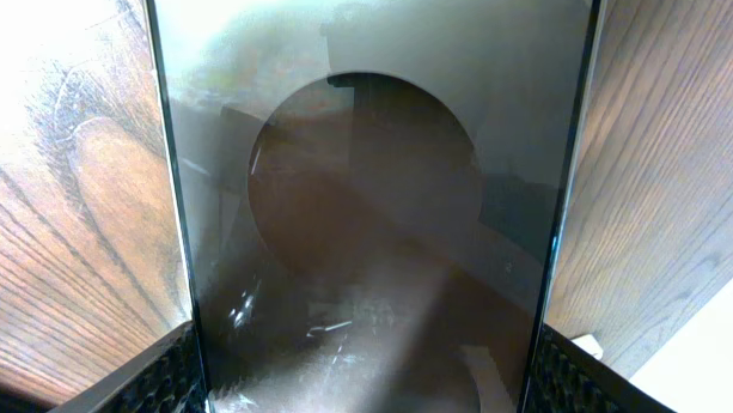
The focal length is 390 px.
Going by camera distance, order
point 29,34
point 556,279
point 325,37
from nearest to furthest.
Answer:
point 325,37
point 29,34
point 556,279

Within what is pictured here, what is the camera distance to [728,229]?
0.40 m

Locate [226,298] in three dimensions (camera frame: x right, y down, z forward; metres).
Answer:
(-0.029, 0.019, 0.082)

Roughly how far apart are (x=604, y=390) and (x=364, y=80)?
6.6cm

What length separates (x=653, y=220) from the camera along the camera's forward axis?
338mm

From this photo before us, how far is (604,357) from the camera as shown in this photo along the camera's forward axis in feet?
2.09

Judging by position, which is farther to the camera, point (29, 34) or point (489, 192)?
point (29, 34)

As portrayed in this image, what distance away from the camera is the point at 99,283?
0.729ft

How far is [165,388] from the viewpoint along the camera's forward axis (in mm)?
70

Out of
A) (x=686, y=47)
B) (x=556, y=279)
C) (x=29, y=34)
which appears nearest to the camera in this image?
(x=29, y=34)

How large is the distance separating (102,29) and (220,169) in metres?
0.10

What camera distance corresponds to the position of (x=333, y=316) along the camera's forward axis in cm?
8.5

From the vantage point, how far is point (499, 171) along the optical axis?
0.254ft

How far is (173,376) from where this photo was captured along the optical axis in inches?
2.86

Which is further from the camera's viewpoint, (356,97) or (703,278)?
(703,278)

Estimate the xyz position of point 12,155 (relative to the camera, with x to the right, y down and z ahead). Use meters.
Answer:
(-0.143, -0.021, 0.159)

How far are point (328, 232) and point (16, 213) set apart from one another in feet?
0.59

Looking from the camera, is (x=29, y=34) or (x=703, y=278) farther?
(x=703, y=278)

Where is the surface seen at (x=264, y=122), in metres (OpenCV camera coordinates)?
(-0.019, -0.016, 0.075)

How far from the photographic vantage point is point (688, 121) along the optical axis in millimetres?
253

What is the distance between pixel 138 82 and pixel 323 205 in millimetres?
118

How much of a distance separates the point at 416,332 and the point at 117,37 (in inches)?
5.62
